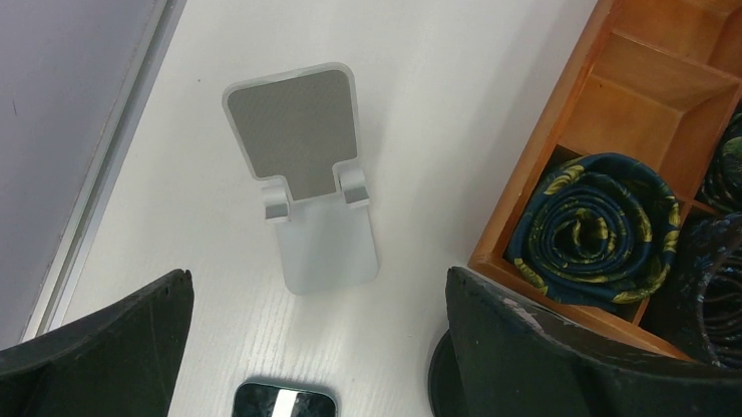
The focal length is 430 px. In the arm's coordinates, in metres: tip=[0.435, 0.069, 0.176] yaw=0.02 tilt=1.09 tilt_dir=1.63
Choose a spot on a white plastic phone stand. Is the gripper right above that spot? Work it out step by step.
White plastic phone stand: pixel (309, 183)
Where the gripper would land: (339, 298)
Offset right in the picture ≈ -0.015 m
Offset up in the picture ≈ 0.066 m
Picture right, in the arm's axes = (cos(yaw), sin(yaw)) = (cos(0.02), sin(0.02)) = (1.000, 0.020)
Picture up, in the arm's axes = (-sin(yaw), cos(yaw)) = (-0.020, 1.000)
Move = offset right × picture right + offset up × picture up = -0.015 × (1.000, 0.020) + 0.066 × (-0.020, 1.000) = (-0.016, 0.066) m
Goal = tip + move = (0.435, 0.069) + (-0.016, 0.066) = (0.419, 0.135) m
Distance to move = √((-0.016)² + 0.066²) = 0.068 m
Lined up (within 0.02 m)? 0.068 ≥ 0.02, so no
